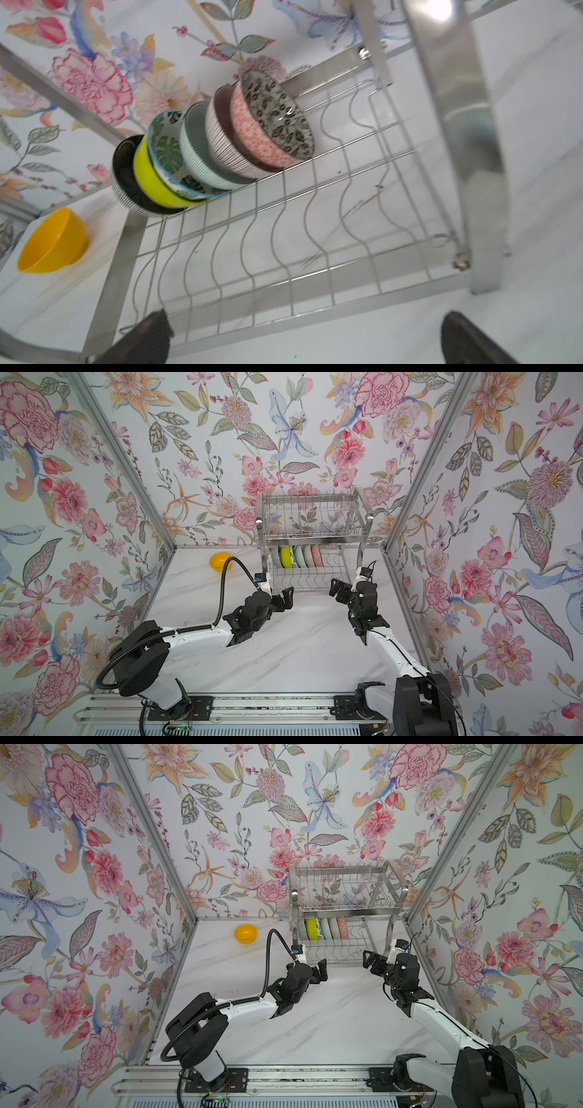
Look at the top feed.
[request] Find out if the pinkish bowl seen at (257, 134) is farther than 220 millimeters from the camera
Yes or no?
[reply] yes
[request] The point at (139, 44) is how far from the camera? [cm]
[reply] around 45.4 centimeters
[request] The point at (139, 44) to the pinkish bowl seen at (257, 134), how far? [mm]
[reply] around 322 millimeters
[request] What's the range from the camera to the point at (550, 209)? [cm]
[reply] around 22.2 centimeters
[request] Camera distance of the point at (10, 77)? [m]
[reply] around 0.494 meters
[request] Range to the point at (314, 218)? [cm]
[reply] around 32.9 centimeters
